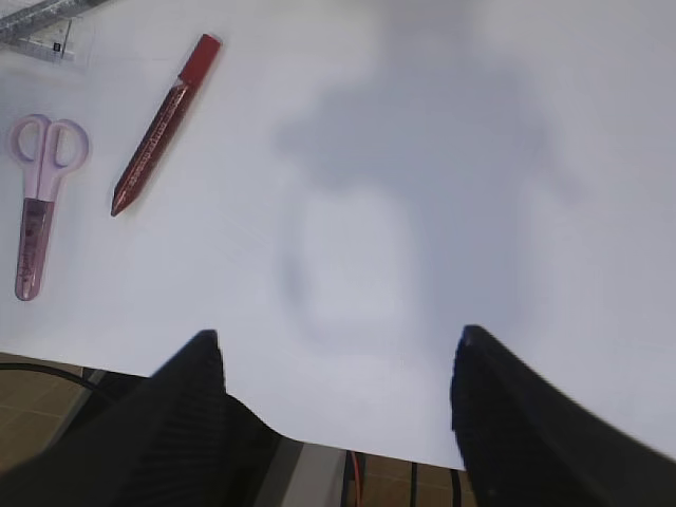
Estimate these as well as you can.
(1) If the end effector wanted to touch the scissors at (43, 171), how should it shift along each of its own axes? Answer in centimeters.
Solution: 18.8 cm to the left; 3.2 cm down; 23.7 cm forward
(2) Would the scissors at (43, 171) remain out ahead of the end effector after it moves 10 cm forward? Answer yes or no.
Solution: yes
